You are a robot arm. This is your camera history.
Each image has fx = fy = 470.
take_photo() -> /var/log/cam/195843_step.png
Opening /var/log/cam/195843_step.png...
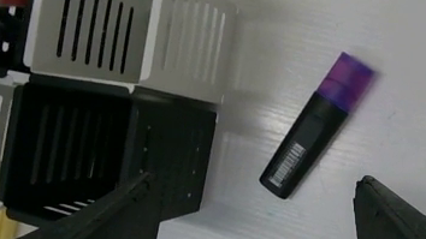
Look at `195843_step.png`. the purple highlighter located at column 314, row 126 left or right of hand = right
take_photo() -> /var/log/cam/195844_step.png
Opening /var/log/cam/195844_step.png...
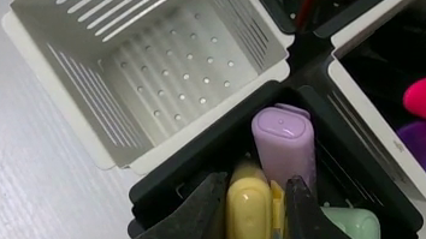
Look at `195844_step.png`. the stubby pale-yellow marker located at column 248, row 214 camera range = 14.1 cm
